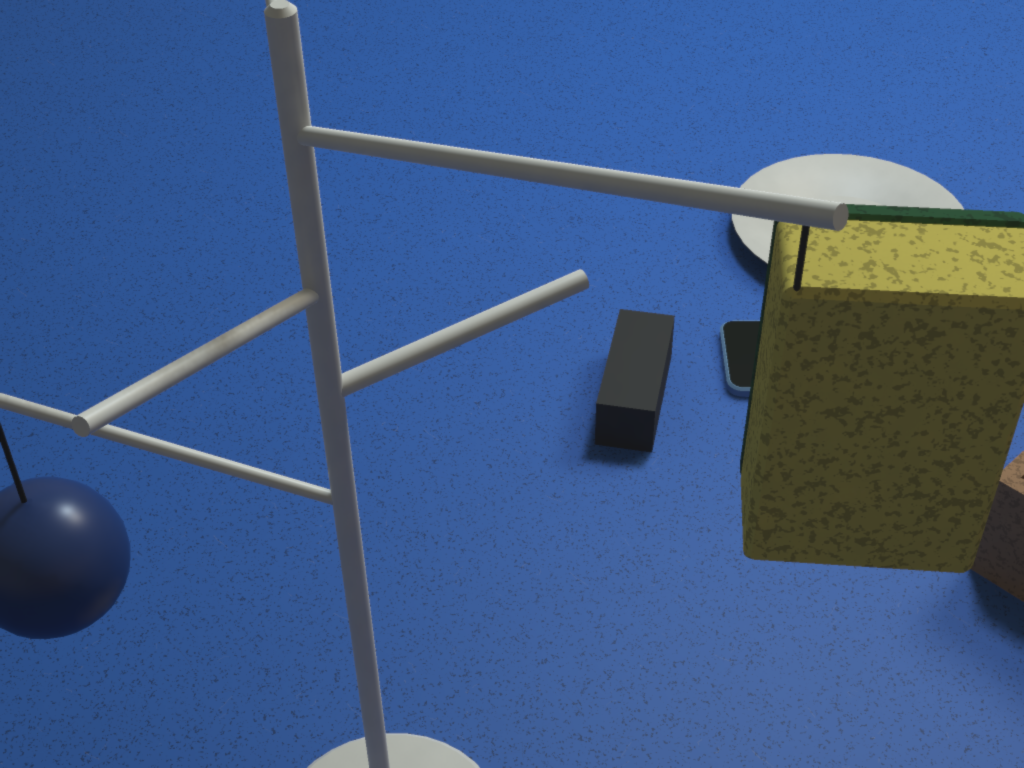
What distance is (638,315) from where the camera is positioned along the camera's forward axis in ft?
3.179

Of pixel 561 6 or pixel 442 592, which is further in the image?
pixel 561 6

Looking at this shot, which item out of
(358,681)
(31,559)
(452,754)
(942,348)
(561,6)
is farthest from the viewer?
(561,6)

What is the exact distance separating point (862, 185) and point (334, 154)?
1.405ft

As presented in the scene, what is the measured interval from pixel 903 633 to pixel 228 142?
69.6cm

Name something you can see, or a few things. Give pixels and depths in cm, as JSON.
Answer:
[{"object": "sponge", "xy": [884, 389], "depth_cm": 34.6}, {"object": "block", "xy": [634, 380], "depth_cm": 92.0}]

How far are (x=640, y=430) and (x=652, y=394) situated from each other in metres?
0.024

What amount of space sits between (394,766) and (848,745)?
23.8 cm

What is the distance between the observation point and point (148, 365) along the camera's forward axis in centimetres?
99.3

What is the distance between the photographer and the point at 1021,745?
75.5cm

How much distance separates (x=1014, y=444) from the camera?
3.030 feet

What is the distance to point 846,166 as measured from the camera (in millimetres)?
1140

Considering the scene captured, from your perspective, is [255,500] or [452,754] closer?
[452,754]

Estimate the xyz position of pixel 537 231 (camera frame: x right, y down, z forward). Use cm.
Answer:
(2.0, -11.7, 110.5)

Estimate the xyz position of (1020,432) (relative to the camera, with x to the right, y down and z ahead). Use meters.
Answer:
(0.330, 0.031, 0.932)

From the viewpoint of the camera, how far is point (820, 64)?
129.0 centimetres

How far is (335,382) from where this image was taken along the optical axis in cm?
50.6

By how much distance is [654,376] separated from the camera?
0.923 metres
